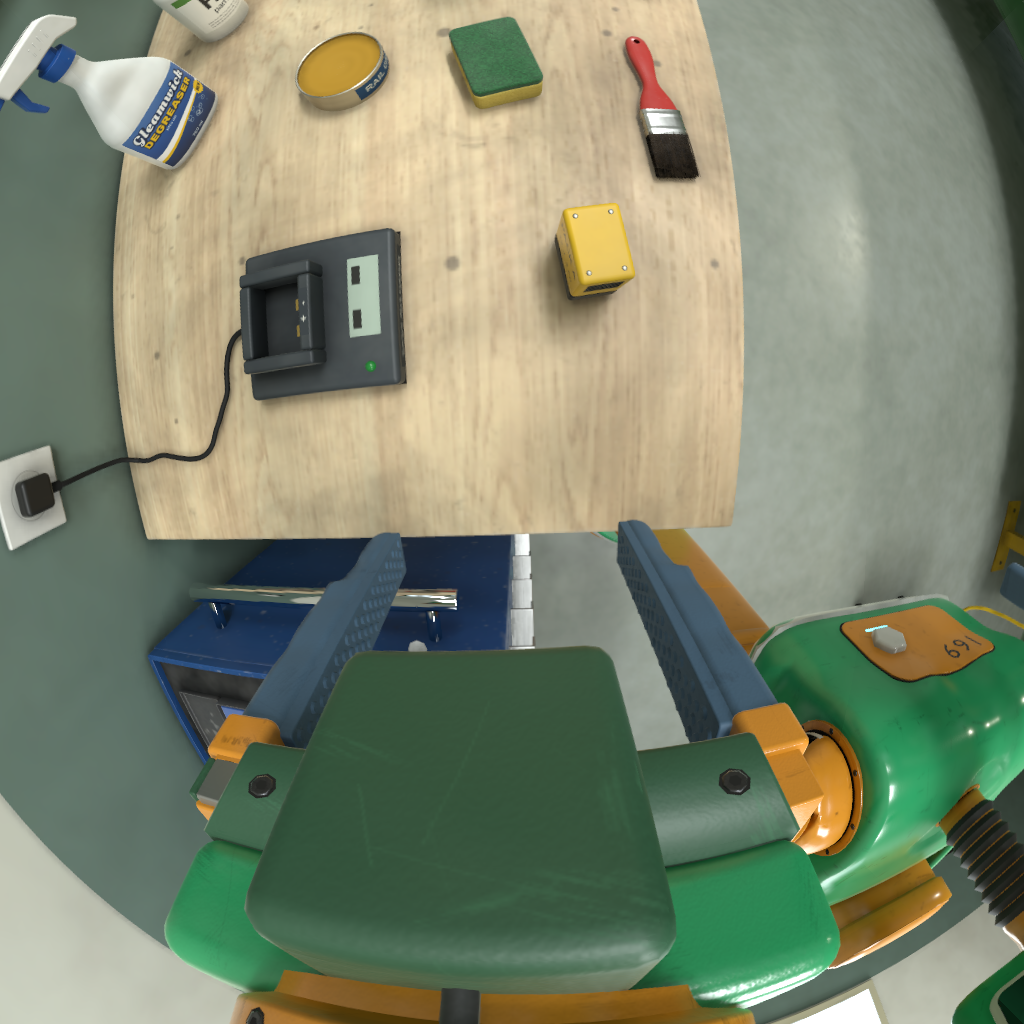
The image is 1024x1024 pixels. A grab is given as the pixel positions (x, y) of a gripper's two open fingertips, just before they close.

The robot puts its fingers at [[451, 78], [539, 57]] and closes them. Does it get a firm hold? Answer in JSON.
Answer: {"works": true}

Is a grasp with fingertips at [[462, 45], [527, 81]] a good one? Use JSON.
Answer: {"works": false, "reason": "too_narrow"}

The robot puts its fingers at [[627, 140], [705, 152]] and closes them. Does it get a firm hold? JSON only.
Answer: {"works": true}

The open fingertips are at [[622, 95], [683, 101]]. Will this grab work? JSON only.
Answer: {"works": true}

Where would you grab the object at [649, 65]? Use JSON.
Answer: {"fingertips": [[624, 103], [681, 104]]}

